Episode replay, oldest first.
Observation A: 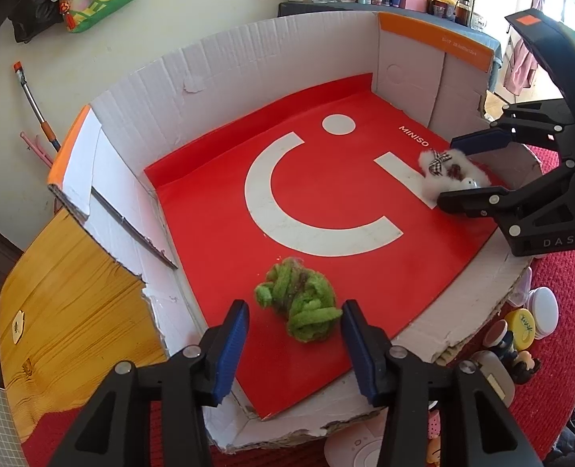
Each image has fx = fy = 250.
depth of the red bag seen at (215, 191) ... 0.19 m.
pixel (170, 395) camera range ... 0.05 m.
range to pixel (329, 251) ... 0.15 m.
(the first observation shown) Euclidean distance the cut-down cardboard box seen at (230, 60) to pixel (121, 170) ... 0.12 m.
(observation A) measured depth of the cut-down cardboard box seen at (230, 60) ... 0.16 m.
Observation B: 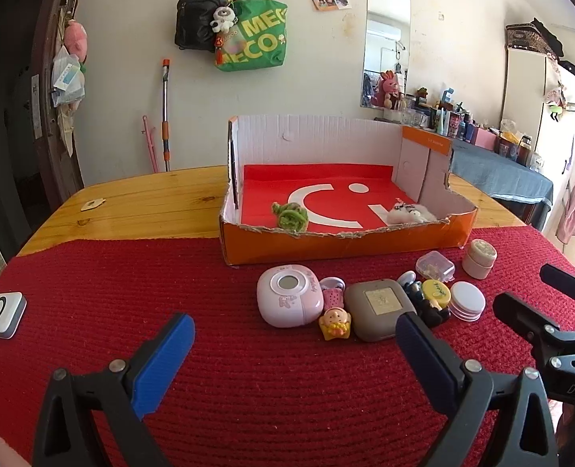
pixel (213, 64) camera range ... 0.99 m.
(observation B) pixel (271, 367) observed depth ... 0.14 m.
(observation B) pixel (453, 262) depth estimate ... 0.22 m.
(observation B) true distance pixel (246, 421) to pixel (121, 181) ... 0.52 m.
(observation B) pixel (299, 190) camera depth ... 0.36 m.
